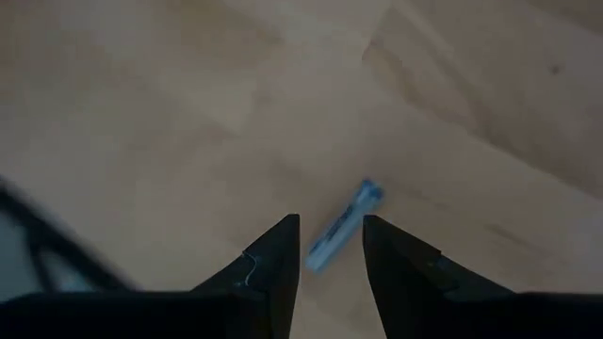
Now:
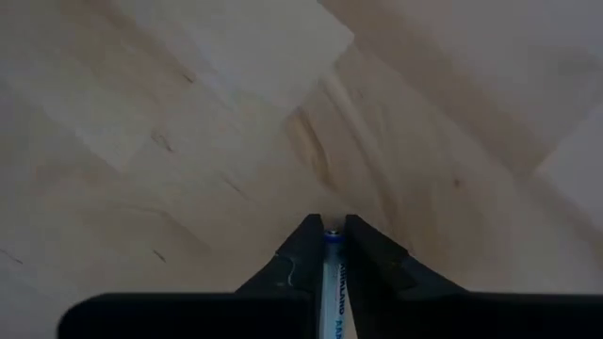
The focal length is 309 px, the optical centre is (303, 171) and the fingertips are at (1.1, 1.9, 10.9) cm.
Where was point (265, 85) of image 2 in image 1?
[340, 28]
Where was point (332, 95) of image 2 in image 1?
[403, 20]
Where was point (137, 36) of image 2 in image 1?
[232, 16]
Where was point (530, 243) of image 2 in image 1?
out of view
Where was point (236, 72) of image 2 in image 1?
[312, 22]
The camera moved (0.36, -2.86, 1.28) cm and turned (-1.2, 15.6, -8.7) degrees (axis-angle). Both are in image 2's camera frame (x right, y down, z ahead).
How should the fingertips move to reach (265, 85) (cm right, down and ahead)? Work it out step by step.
Match in image 1: (340, 28)
Lens distortion: small
Without the rotation = (340, 28) rotated by (1.2, -15.6, 8.7) degrees = (278, 22)
Shift in y = 22 − 85 = -63 px
Pixels from centre = 22 − 171 = -149 px
Depth = (focal length × move down − pixels from centre × move ahead) ÷ shift = (309 × (-2.86) − (-149) × 1.28) ÷ (-63) = (-883.74 − (-190.72)) ÷ (-63) = -693.02 ÷ (-63) = 11.0 cm
Right of the camera = (x − centre x) × depth ÷ focal length = (265 − 303) × 11.0 ÷ 309 = -1.4 cm
Down from the camera = (y − centre y) × depth ÷ focal length = (85 − 171) × 11.0 ÷ 309 = -3.1 cm
Offset = (right, down, depth) − fingertips = (-1.4, -3.1, 11.0) − (1.1, 1.9, 10.9) = (-2.5, -5.0, 0.1) cm
Between the fingers? no
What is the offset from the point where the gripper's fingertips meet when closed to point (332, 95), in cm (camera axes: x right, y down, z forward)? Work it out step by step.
Match in image 1: (403, 20)
Lens distortion: small
Without the rotation = (403, 20) rotated by (1.2, -15.6, 8.7) degrees = (337, 31)
Shift in y = 31 − 95 = -64 px
Pixels from centre = 31 − 171 = -140 px
Depth = (focal length × move down − pixels from centre × move ahead) ÷ shift = (309 × (-2.86) − (-140) × 1.28) ÷ (-64) = (-883.74 − (-179.2)) ÷ (-64) = -704.54 ÷ (-64) = 11.0 cm
Right of the camera = (x − centre x) × depth ÷ focal length = (332 − 303) × 11.0 ÷ 309 = 1.0 cm
Down from the camera = (y − centre y) × depth ÷ focal length = (95 − 171) × 11.0 ÷ 309 = -2.7 cm
Offset = (right, down, depth) − fingertips = (1.0, -2.7, 11.0) − (1.1, 1.9, 10.9) = (-0.1, -4.6, 0.1) cm
Between the fingers? no
